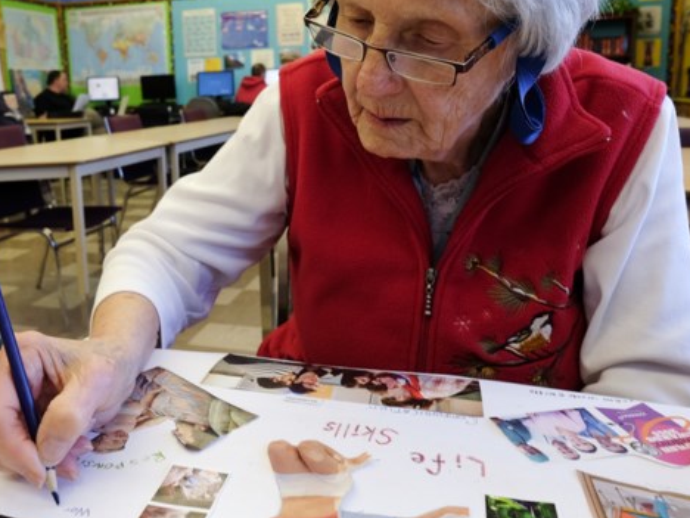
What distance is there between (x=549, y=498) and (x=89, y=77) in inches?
316

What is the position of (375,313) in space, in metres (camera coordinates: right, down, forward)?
(0.03, 0.07, 0.82)

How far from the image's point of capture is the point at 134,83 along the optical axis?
7.54 m

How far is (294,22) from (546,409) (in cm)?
697

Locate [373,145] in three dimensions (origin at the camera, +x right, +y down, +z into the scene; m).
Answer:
(0.03, -0.13, 0.74)

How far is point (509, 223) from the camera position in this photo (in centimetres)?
79

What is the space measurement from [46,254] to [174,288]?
2.95 metres

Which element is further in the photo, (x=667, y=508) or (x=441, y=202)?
(x=441, y=202)

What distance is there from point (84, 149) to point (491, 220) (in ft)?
8.12

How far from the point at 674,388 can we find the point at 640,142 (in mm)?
279

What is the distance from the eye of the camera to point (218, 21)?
23.3 feet

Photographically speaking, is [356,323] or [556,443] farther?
[356,323]

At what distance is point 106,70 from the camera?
24.8 feet

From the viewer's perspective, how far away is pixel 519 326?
31.6 inches

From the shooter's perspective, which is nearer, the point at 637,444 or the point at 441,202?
the point at 637,444

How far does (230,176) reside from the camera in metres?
0.88

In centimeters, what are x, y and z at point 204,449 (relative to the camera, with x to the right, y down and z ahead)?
(-12, 15, 52)

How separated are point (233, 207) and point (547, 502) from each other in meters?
0.55

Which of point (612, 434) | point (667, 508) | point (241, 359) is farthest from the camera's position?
point (241, 359)

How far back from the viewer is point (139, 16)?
7.26m

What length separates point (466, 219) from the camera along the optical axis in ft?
2.53

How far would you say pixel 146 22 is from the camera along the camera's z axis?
23.8 feet

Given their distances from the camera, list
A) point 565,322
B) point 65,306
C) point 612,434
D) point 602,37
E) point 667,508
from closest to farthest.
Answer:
point 667,508 < point 612,434 < point 565,322 < point 65,306 < point 602,37
